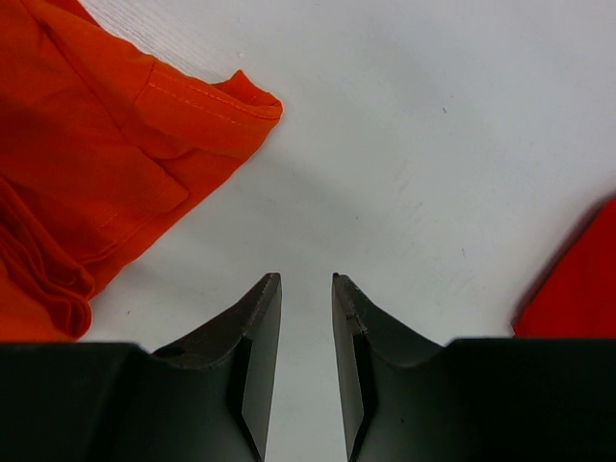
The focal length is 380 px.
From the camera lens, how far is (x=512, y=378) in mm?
31

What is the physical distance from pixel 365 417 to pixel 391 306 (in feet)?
0.864

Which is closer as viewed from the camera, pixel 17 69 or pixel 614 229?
pixel 17 69

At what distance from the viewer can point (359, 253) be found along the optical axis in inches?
11.54

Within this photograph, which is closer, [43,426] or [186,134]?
[43,426]

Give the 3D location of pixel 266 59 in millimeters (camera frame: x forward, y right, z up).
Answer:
(235, -24, 106)

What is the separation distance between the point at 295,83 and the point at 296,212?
86 mm

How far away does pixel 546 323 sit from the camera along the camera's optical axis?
13.10 inches

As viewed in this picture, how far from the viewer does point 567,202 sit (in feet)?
1.137

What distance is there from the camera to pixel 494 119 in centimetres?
29.9

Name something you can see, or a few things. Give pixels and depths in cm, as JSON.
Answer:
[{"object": "orange shirt", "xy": [86, 144], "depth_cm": 20.3}]

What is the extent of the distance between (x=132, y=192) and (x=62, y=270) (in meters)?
0.056

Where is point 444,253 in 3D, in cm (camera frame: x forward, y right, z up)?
(31.9, 11.8, -2.0)

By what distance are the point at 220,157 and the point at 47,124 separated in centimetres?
9.1

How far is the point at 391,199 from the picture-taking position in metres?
0.289

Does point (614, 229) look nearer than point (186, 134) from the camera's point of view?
No

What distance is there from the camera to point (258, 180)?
25.4 centimetres

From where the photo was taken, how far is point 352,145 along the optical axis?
26.8 centimetres
